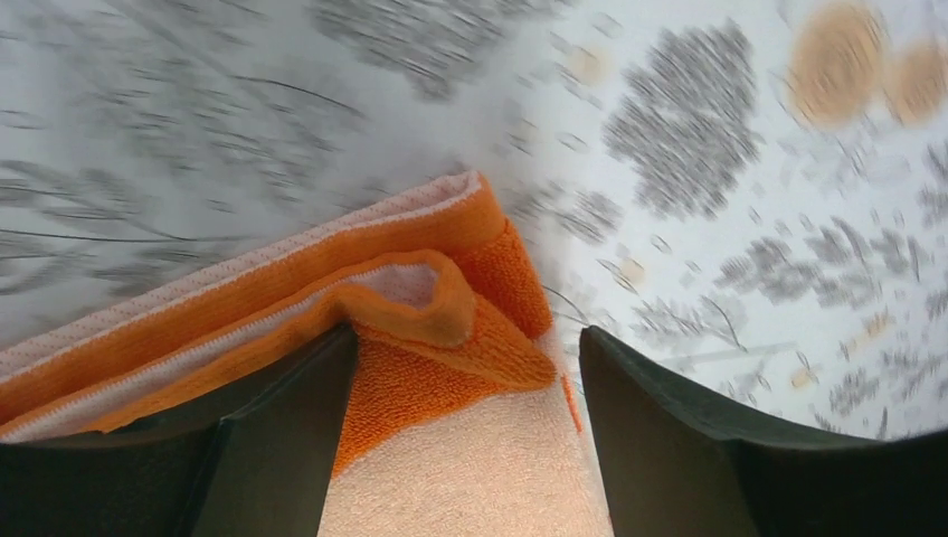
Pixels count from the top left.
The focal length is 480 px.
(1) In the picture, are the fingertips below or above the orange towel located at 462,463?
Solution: Above
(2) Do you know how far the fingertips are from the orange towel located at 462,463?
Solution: Approximately 5.9 cm
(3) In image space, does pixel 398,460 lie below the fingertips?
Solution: Yes
